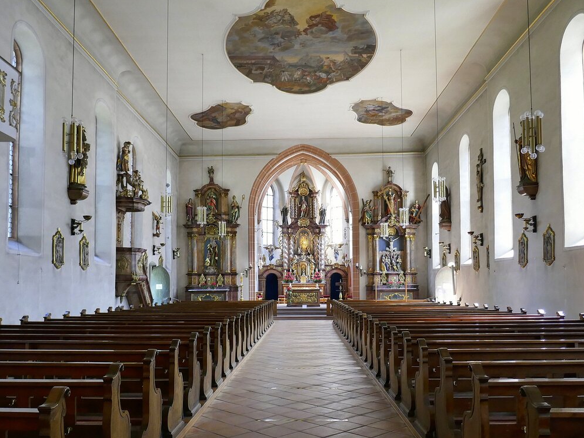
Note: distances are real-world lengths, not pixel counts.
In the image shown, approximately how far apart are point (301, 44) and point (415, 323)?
30.2ft

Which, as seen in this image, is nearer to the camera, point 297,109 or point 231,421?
point 231,421

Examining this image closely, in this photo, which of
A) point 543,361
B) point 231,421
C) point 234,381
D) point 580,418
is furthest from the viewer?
point 234,381

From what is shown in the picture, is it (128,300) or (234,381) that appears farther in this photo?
(128,300)

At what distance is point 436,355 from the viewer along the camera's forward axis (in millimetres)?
5152

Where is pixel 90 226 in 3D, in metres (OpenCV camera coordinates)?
(-4.97, 0.19, 13.82)

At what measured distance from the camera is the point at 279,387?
7247 mm

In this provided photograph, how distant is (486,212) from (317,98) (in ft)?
22.6

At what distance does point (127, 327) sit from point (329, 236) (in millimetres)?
24589

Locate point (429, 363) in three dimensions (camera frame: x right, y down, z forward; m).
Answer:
(1.29, 1.35, 5.24)

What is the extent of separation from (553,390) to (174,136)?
831 inches

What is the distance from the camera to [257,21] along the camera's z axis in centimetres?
1324

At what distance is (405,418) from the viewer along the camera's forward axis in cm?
550

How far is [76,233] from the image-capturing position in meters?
12.6

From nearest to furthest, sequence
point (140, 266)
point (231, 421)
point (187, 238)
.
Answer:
point (231, 421)
point (140, 266)
point (187, 238)

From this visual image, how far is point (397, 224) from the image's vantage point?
23314 mm

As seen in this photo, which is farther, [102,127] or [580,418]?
[102,127]

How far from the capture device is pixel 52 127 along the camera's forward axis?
11.7 m

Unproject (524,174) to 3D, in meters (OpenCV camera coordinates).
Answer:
(5.04, -0.96, 12.08)

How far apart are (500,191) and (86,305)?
10731 millimetres

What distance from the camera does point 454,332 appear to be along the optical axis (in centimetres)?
698

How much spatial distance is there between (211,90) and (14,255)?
9.46m

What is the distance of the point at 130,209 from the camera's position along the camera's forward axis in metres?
16.0
